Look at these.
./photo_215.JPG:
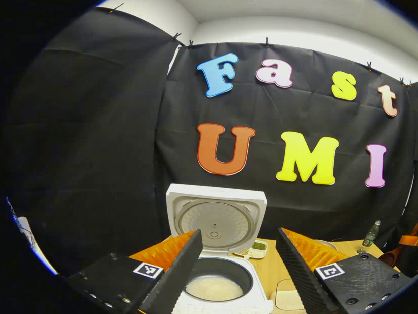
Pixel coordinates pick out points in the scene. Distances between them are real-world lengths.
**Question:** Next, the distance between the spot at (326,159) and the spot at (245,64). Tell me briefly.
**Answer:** The distance is about 78.9 cm.

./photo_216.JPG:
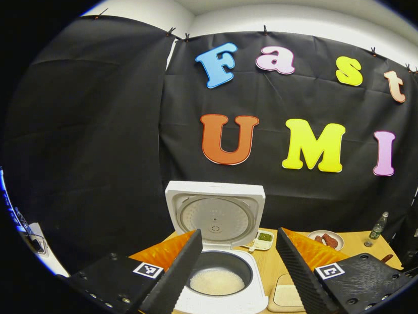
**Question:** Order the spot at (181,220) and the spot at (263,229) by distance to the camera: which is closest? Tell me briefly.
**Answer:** Looks like the spot at (181,220).

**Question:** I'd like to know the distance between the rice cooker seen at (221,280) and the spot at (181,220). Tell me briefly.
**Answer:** approx 24.8 cm

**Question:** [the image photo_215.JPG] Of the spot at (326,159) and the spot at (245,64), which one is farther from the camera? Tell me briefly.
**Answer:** The spot at (245,64) is further.

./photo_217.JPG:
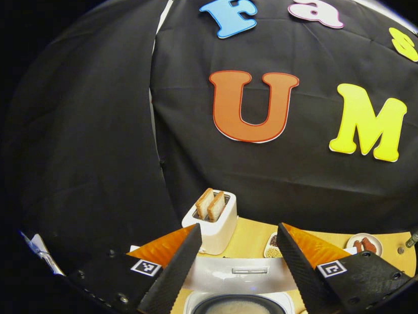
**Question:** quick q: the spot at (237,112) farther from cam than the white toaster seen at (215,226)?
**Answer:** Yep.

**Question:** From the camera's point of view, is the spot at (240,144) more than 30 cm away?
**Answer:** Yep.

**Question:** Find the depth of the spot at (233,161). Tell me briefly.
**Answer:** 62.2 cm, roughly.

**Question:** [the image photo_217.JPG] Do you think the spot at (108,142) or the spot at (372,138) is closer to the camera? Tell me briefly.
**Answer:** The spot at (372,138) is closest.

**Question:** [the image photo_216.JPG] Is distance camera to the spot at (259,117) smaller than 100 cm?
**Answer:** Yep.

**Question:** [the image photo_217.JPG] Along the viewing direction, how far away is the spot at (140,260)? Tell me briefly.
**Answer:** 7.4 cm or so.

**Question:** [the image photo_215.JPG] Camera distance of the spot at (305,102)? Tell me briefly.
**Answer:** Close to 71.9 cm.

